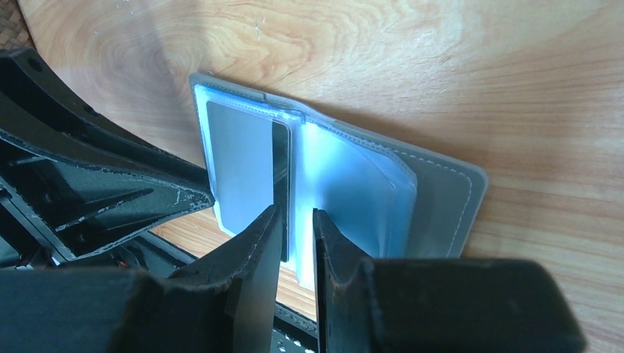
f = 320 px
Input: Order the surface at (x=489, y=193) and the surface at (x=258, y=186) by distance to the camera: which is closest?
Output: the surface at (x=489, y=193)
Input: Order the surface at (x=161, y=171) and the surface at (x=82, y=162) by distance to the camera: which is closest?
Output: the surface at (x=82, y=162)
Input: How far into the scene is the surface at (x=271, y=176), counting from the camera?
Output: ~15.6 cm
Input: The surface at (x=95, y=189) is less than 38 cm from camera, true?
Output: yes
Input: Camera distance of the surface at (x=52, y=202)?
Output: ~16.3 cm
Input: Estimate the real-world distance between the surface at (x=82, y=162) and the surface at (x=258, y=186).
Output: ~8.7 cm
Input: Next, the distance between the surface at (x=271, y=176) and the surface at (x=489, y=193).
Output: ~9.4 cm
